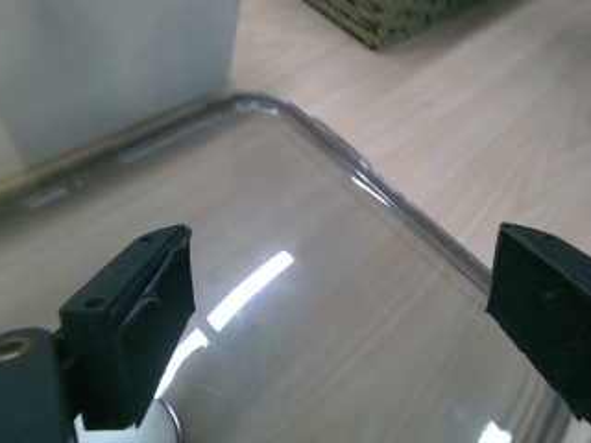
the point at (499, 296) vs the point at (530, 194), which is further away the point at (530, 194)
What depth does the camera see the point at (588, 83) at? 0.299 m
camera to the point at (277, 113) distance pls 0.210 m
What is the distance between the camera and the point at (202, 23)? 0.163 m
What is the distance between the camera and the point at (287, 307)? 0.152 m
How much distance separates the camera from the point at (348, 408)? 0.136 m
